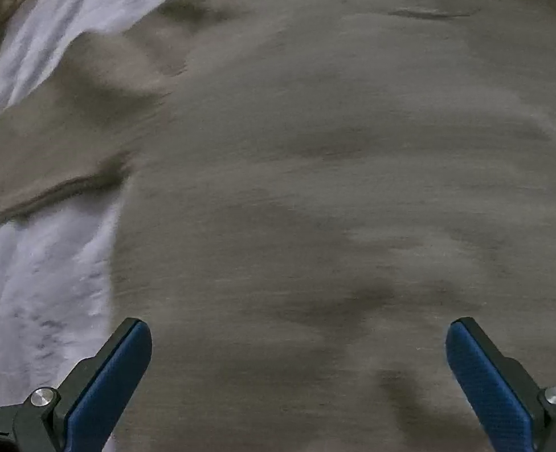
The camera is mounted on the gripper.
Report the depth value at the big pale lilac sheet at (39,317). -> 19.6 cm
What's the depth to pixel (29,337)? -> 19.5 cm
farther from camera: pixel (36,113) or pixel (389,153)? -> Pixel (36,113)
So which is further, pixel (172,337) or pixel (196,78)? -> Pixel (196,78)
I'm trying to figure out if pixel (152,117) or pixel (144,318) is closer to the camera. Which? -> Pixel (144,318)
